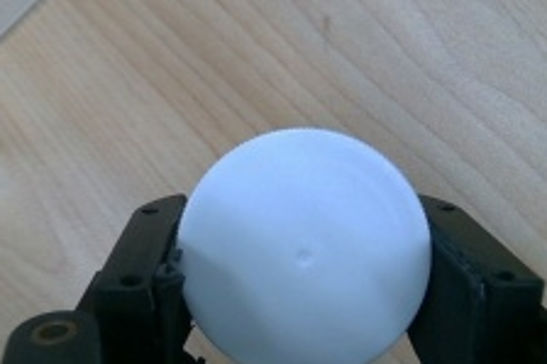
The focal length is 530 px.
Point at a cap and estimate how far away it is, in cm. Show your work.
Location: (301, 247)
Edge pixels: (181, 255), (431, 255)
Apparent size = 431 - 181 = 250 px
Actual size: about 3.9 cm
Distance = focal length * actual size / apparent size = 530 * 3.9 / 250 = 8.3 cm
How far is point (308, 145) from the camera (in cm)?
8.3
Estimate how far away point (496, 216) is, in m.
0.15
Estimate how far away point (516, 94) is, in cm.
14.6
